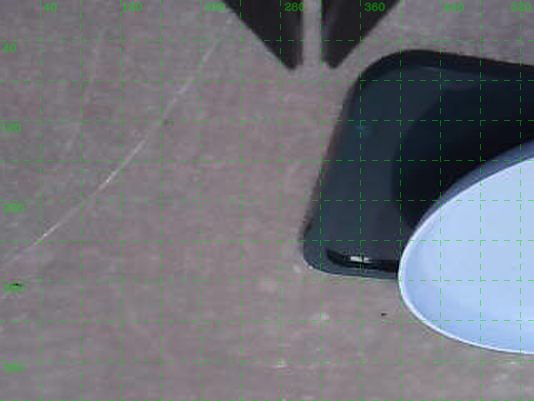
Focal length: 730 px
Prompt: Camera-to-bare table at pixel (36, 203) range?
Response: 38.0 centimetres

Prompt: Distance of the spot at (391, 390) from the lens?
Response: 57.1 centimetres

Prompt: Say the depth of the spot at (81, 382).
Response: 58.6 centimetres

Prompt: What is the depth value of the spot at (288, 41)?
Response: 11.2 centimetres

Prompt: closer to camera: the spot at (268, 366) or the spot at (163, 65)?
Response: the spot at (163, 65)

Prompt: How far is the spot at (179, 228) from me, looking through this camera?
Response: 39.1 centimetres

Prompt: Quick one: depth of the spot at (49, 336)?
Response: 51.6 centimetres

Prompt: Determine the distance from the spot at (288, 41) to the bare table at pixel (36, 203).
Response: 29.4 centimetres

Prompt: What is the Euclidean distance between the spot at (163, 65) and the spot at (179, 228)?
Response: 11.8 centimetres

